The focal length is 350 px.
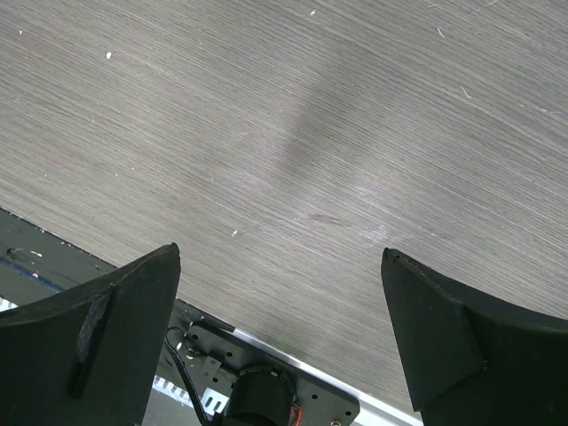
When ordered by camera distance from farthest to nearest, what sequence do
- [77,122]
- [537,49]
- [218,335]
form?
[218,335], [77,122], [537,49]

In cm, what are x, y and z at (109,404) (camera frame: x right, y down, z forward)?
(-4.6, 5.1, 9.1)

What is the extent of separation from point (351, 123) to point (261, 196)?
0.100 m

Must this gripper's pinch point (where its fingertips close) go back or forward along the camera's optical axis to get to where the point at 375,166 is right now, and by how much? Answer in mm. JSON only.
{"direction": "forward", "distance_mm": 141}

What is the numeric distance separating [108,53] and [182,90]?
0.069 metres

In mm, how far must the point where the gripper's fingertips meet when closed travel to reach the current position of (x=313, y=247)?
174

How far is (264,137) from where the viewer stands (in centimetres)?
29.5

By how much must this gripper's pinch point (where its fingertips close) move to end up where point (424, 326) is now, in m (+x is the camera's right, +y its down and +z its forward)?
(0.044, 0.016, -0.047)

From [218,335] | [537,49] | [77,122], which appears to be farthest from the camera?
[218,335]

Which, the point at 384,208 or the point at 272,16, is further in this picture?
the point at 384,208

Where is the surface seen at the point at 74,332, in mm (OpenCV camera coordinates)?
(-46, 26, 75)

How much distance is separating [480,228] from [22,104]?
1.385ft

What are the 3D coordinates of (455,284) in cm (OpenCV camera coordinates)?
(4.9, 2.1, 10.0)

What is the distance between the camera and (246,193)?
1.026ft

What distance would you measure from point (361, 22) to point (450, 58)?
7.2cm

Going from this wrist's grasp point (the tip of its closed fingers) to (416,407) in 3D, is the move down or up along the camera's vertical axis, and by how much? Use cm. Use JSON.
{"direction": "down", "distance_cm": 4.5}

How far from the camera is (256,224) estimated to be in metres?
0.321

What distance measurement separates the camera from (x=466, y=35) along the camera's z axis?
25.2cm

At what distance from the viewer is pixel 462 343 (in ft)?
0.265

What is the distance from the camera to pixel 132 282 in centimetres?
10.3

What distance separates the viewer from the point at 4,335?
0.186 ft

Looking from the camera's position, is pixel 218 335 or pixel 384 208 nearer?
pixel 384 208

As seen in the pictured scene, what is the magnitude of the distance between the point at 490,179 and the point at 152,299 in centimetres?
27.3

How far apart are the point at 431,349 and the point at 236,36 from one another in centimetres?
26.2

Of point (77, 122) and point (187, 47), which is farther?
point (77, 122)

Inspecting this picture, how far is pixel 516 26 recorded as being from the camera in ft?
0.809

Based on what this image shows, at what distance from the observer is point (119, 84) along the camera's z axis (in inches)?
11.69
